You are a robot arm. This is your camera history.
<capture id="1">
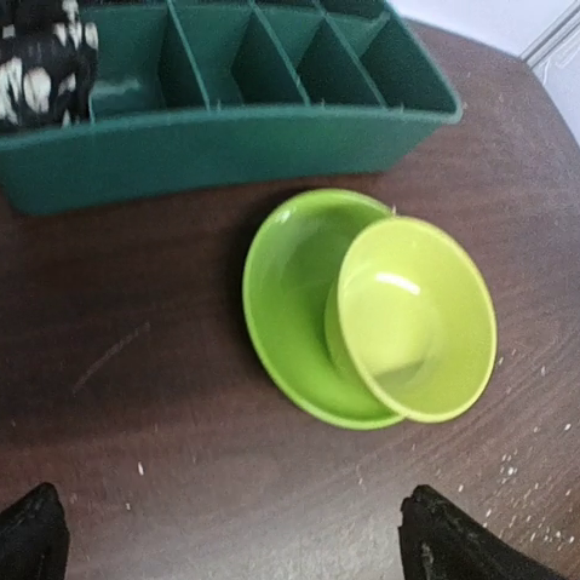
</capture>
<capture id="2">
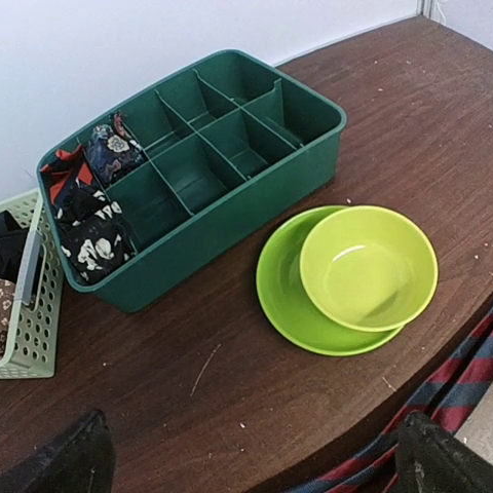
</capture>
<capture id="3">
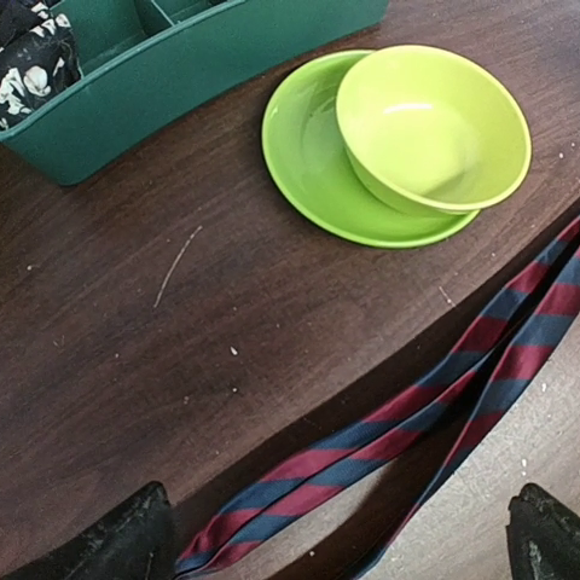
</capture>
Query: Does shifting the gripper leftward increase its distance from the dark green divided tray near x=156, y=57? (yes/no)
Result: No
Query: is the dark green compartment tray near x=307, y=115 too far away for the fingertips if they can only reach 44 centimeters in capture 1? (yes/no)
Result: No
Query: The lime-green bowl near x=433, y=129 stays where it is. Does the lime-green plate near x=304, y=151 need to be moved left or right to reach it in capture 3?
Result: Right
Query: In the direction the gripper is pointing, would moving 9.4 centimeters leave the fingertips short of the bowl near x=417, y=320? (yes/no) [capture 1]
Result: Yes
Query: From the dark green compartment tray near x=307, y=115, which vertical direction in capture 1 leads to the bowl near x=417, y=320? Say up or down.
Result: Down
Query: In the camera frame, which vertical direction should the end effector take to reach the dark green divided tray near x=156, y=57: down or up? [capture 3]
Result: Up
